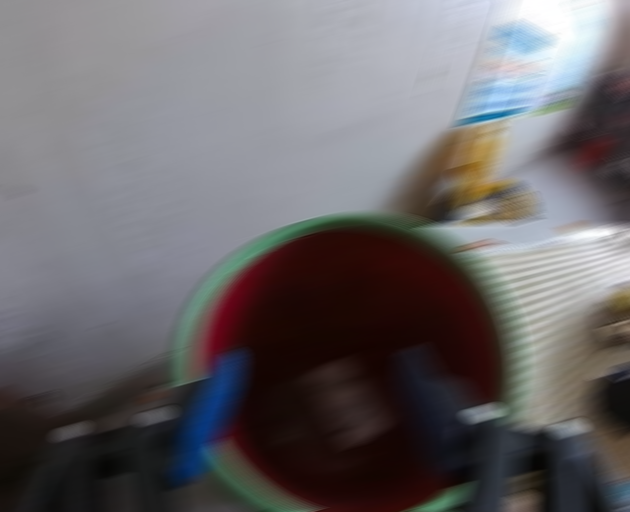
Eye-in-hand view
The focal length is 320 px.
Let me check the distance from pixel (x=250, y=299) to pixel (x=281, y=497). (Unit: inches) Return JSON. {"estimate_in": 6.6}
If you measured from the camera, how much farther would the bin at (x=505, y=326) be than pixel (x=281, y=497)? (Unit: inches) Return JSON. {"estimate_in": 2.8}
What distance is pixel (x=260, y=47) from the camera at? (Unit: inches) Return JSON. {"estimate_in": 10.4}
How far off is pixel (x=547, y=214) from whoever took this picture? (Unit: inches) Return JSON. {"estimate_in": 46.0}
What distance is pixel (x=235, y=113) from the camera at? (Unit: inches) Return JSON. {"estimate_in": 12.1}
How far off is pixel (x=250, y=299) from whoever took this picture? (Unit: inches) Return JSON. {"estimate_in": 10.6}
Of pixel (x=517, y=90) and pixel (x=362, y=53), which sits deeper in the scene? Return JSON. {"estimate": "pixel (x=517, y=90)"}
